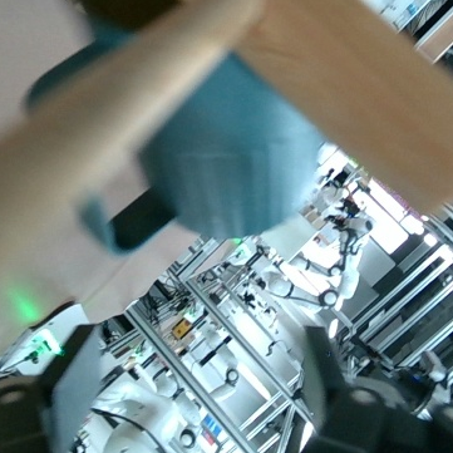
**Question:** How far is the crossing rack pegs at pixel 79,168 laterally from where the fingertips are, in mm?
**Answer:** 16 to the left

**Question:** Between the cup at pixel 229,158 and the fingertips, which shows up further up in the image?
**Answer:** The cup at pixel 229,158

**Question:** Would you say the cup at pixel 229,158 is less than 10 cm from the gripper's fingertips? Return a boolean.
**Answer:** True

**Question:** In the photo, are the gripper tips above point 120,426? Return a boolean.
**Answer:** True

